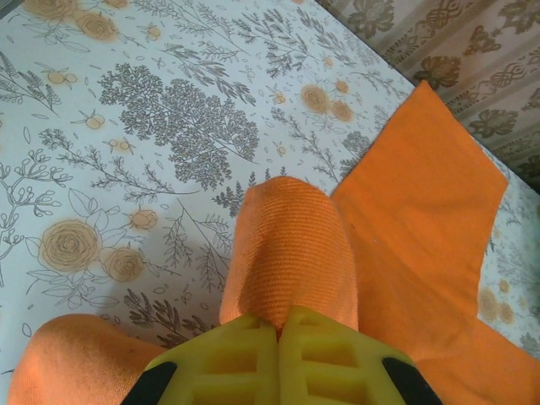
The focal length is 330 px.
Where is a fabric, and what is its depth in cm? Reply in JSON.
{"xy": [291, 245], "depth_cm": 9.7}
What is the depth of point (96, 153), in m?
0.271
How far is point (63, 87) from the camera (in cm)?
27.3
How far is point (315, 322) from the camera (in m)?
0.080
